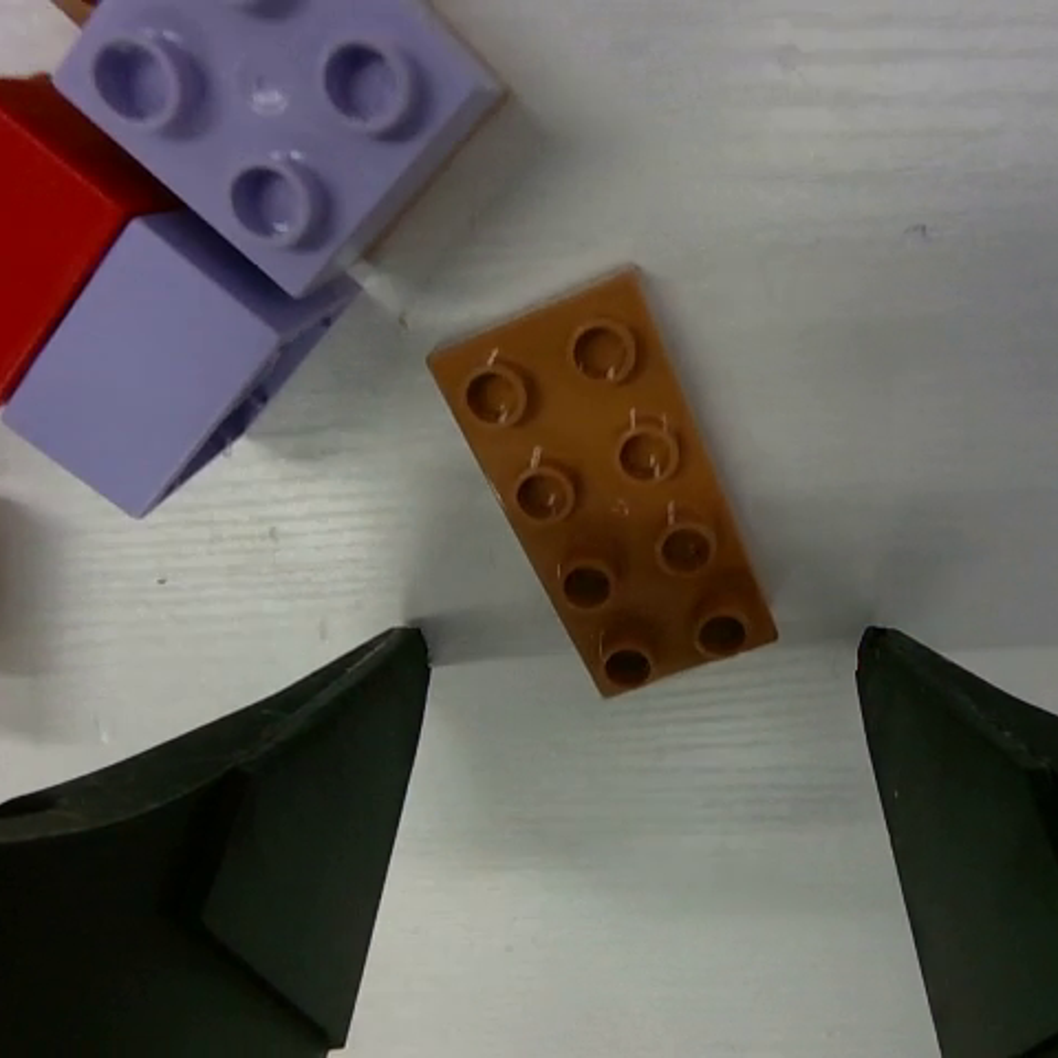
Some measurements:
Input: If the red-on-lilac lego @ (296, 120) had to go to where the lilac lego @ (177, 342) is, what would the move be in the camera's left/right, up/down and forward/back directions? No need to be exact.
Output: 2 cm to the left, 2 cm down and 1 cm forward
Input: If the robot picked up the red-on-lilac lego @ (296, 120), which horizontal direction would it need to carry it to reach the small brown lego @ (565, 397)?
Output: Right
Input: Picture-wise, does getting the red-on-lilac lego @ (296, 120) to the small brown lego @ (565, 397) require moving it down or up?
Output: Down
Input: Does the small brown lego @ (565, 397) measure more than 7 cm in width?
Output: No
